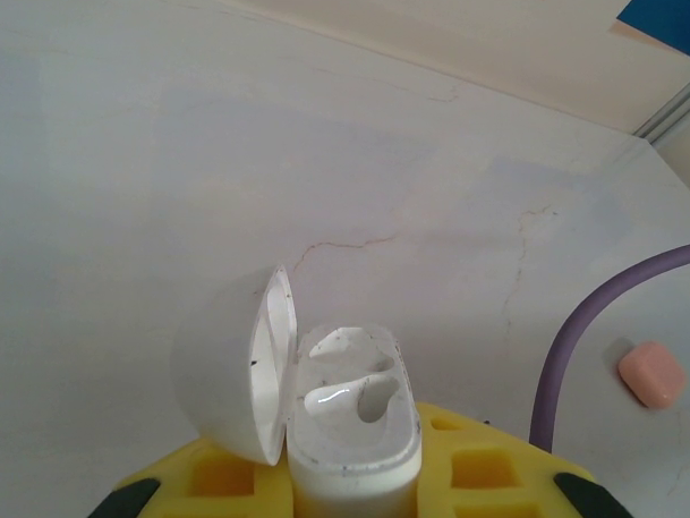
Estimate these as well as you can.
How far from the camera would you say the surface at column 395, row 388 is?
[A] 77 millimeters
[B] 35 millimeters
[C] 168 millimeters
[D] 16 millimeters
[A] 77 millimeters
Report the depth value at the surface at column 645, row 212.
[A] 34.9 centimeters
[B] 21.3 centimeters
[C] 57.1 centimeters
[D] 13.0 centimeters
[C] 57.1 centimeters
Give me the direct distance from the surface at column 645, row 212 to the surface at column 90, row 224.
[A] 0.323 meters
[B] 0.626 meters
[B] 0.626 meters
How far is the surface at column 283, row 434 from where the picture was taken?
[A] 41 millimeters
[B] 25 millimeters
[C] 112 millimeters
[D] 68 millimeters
[D] 68 millimeters
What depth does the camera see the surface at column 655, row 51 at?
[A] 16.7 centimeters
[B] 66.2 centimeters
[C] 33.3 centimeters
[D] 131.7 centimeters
[B] 66.2 centimeters
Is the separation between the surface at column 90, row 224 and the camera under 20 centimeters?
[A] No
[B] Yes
[A] No
